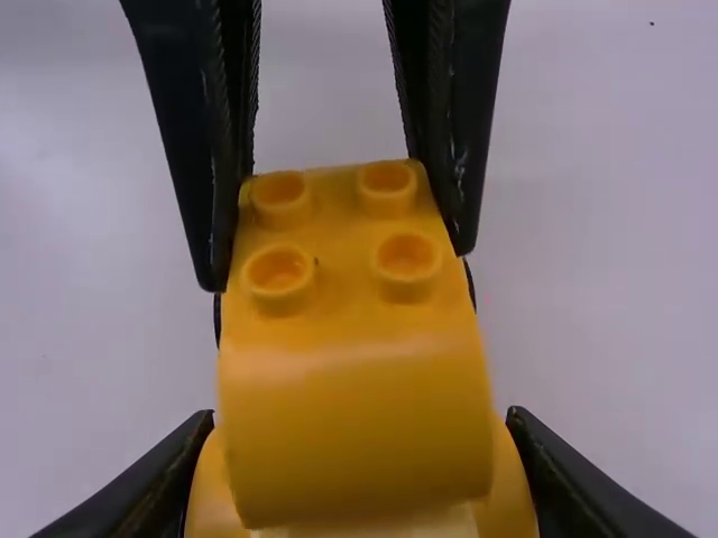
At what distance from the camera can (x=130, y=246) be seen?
147 millimetres

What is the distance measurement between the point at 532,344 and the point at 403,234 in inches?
3.07

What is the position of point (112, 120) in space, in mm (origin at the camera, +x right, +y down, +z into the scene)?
(-111, -69, 196)

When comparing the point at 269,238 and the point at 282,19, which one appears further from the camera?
the point at 282,19

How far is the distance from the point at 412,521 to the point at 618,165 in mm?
165

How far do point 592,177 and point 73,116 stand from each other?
225 millimetres

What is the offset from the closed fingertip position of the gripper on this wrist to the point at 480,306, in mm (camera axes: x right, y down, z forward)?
(35, -25, 36)

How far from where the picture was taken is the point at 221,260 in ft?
0.211

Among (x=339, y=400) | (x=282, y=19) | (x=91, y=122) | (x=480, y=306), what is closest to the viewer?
(x=339, y=400)

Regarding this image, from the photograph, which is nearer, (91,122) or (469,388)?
(469,388)

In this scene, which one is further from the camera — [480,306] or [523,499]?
[480,306]

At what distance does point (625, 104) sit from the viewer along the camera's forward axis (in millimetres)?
202

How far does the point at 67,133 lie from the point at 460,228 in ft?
0.640

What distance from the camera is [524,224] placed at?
0.501 feet

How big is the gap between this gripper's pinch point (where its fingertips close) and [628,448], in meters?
0.065

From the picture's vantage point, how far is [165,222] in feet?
0.506

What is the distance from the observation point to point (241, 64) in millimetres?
80

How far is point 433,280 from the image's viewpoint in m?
0.058

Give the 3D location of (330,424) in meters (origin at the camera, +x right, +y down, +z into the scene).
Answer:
(-0.004, 0.018, 0.053)

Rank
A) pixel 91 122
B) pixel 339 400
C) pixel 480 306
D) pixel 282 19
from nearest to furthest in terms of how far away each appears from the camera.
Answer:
1. pixel 339 400
2. pixel 480 306
3. pixel 91 122
4. pixel 282 19

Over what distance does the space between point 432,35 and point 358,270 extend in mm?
36

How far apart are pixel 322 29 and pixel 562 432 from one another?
0.804 ft

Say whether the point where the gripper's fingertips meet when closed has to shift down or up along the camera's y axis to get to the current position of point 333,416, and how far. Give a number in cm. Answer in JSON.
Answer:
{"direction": "up", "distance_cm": 1.8}

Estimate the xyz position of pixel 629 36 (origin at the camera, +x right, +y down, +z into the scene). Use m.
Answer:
(0.154, -0.136, 0.249)

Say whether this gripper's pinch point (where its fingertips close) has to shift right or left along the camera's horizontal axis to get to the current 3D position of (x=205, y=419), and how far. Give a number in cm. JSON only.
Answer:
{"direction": "left", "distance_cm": 3.1}

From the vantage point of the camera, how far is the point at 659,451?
0.342 feet

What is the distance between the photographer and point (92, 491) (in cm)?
9.9
